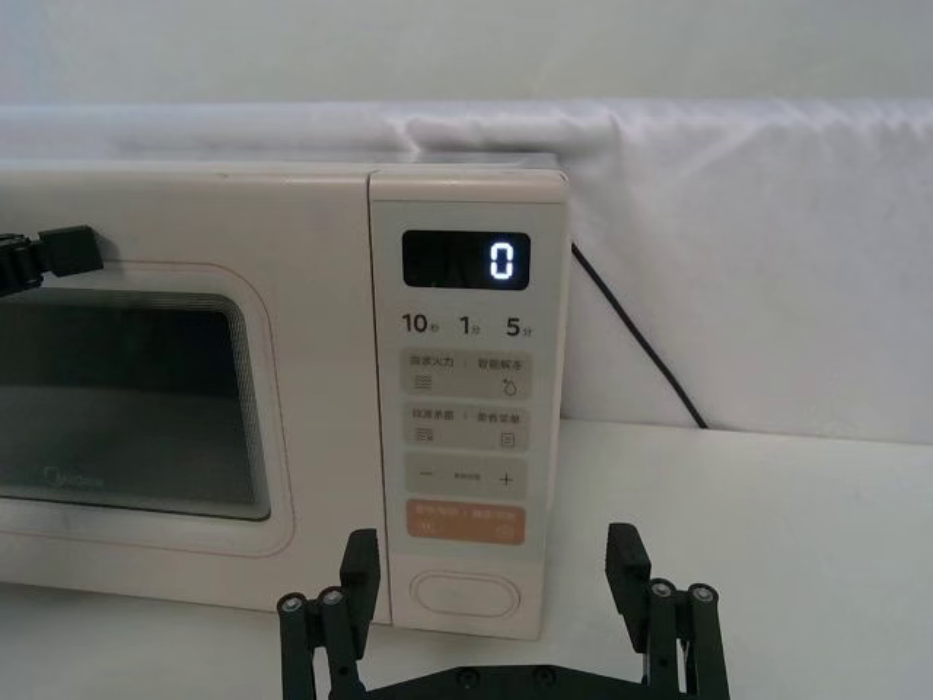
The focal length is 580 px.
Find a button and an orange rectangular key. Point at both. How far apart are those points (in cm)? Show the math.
Button: at (468, 594), depth ≈ 29.2 cm
Orange rectangular key: at (468, 521), depth ≈ 27.6 cm
Offset across the image ≈ 4.2 cm
Depth offset = 29.2 − 27.6 = 1.6 cm
Straight-line distance = √(offset across the image² + depth offset²) = √(4.2² + 1.6²) = 4.5 cm
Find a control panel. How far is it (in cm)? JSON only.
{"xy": [468, 438], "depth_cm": 25.9}
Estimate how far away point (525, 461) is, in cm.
26.0
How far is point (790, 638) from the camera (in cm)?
32.5
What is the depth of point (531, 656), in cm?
31.4
